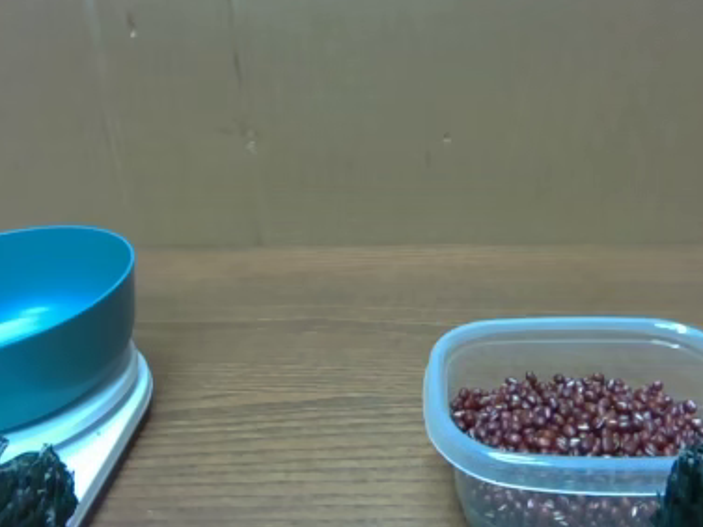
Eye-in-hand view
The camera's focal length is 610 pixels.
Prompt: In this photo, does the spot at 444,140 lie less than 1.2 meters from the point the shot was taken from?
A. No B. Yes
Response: B

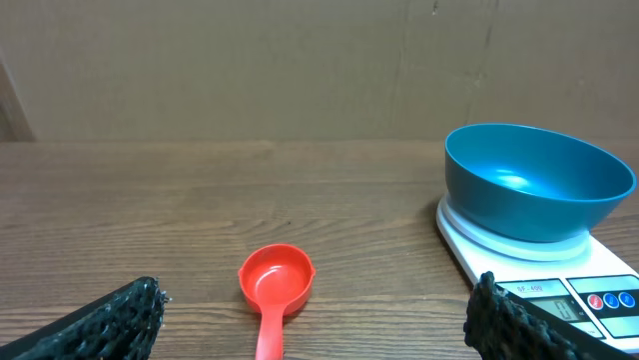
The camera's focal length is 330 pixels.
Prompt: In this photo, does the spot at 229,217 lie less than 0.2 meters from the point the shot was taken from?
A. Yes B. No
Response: B

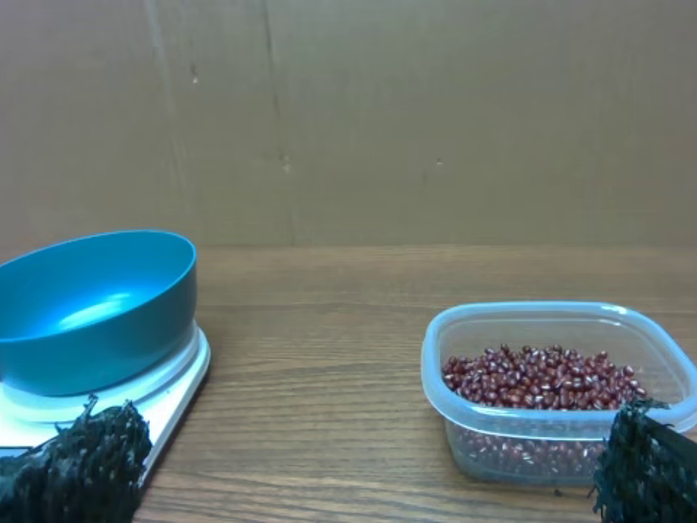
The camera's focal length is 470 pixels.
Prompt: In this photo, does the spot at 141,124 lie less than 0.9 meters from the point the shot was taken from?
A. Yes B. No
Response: A

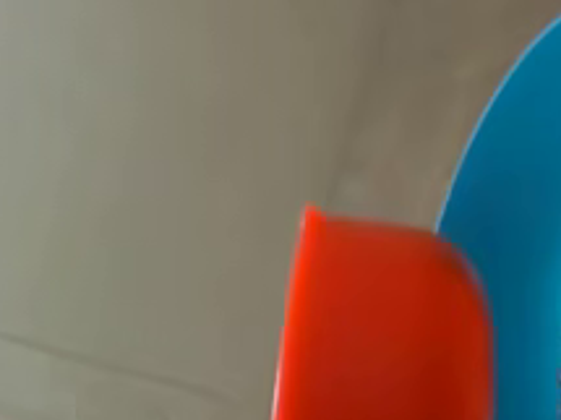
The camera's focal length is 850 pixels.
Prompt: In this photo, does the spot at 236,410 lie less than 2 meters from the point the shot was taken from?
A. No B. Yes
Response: B

